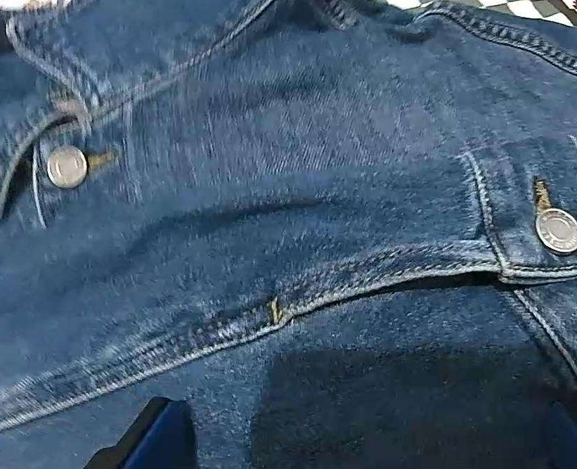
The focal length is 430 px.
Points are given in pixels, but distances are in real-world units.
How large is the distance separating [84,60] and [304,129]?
0.347 feet

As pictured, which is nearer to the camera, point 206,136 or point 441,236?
point 441,236

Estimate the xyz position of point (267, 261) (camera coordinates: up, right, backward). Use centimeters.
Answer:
(-0.9, -0.7, -13.8)

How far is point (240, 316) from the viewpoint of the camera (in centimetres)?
13.3

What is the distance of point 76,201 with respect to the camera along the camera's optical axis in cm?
15.4

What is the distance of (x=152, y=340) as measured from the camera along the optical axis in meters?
0.133

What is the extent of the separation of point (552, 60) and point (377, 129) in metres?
0.098

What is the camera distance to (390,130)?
156 mm

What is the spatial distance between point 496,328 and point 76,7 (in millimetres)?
223

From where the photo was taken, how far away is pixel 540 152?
13.2 cm

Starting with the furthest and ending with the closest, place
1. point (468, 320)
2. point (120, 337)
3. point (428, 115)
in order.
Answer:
1. point (428, 115)
2. point (120, 337)
3. point (468, 320)

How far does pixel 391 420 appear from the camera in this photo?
109 mm

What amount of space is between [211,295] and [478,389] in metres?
0.087

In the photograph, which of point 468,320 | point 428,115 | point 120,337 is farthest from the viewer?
point 428,115

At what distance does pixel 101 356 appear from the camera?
133 mm

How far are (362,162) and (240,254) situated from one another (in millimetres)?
54

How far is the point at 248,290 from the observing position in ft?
0.445

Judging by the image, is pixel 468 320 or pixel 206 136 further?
pixel 206 136

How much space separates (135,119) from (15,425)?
0.412 feet

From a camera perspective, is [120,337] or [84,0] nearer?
[120,337]

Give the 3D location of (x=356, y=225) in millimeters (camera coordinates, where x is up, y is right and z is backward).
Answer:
(3, 21, -135)

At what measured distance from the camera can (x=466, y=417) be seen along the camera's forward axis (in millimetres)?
104

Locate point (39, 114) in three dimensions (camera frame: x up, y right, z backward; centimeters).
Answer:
(5.2, -10.7, -15.7)
